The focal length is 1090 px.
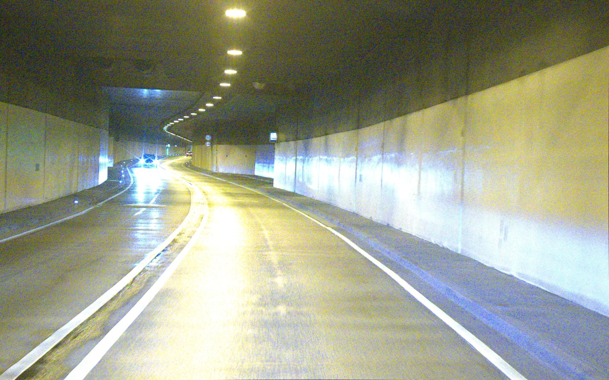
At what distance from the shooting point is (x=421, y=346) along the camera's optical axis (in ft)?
30.2

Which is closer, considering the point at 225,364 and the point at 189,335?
the point at 225,364

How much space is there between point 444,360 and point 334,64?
29.2 meters

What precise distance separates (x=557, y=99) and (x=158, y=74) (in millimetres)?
35166

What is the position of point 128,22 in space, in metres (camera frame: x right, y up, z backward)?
(-4.27, 3.98, -26.62)

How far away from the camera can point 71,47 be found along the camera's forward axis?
3316 centimetres

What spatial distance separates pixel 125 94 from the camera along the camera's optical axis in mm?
61696

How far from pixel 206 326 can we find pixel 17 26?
18.6 m

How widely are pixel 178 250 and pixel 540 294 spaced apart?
8339 mm

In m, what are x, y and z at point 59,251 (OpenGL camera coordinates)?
(-4.21, -1.12, -18.81)

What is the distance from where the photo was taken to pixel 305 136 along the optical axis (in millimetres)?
54397

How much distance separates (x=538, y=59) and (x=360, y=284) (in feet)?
12.0

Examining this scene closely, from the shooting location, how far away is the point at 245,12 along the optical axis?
75.5 ft

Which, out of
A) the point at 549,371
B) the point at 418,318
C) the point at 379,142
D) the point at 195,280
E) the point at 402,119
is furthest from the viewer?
the point at 379,142

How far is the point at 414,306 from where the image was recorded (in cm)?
1190

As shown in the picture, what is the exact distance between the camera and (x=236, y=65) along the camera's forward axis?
37.1 m

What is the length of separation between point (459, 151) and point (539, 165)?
216 inches

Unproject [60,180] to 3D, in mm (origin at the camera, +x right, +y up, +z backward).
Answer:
(-7691, 168, -34470)

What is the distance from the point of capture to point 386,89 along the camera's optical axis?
2990cm

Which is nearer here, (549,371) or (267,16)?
(549,371)

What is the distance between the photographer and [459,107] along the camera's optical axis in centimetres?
1927

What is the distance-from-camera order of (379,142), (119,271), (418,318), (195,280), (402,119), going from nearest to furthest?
(418,318) < (195,280) < (119,271) < (402,119) < (379,142)

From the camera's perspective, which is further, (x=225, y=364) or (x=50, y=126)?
(x=50, y=126)
